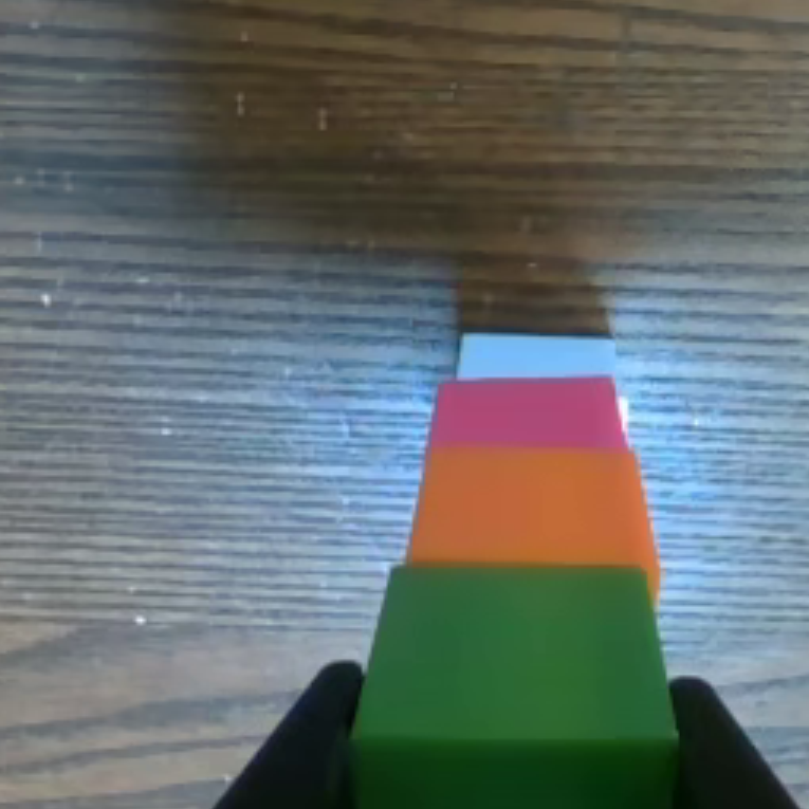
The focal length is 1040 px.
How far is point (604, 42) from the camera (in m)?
0.157
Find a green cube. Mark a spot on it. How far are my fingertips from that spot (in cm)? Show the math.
Where the fingertips would meet: pixel (512, 727), depth ~ 9.9 cm
Green cube: pixel (518, 724), depth ~ 8.5 cm
Forward = object depth - fingertip depth = 8.5 - 9.9 = -1.4 cm
Right of the fingertips ~ 0.0 cm
Down from the fingertips ~ -0.5 cm
Total distance = sqrt(forward**2 + right**2 + down**2) = sqrt((-1.4)**2 + 0.0**2 + (-0.5)**2) = 1.5 cm
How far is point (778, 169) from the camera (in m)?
0.164
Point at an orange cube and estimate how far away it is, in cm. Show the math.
Position in the image: (518, 506)
Edge pixels: (420, 494), (650, 524)
Span in the image = sqrt((650 - 420)**2 + (524 - 494)**2) = 232 px
Real span ~ 2.6 cm
Depth = focal length * real span / span in the image = 1040 * 2.6 / 232 = 11.7 cm
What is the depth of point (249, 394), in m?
0.180
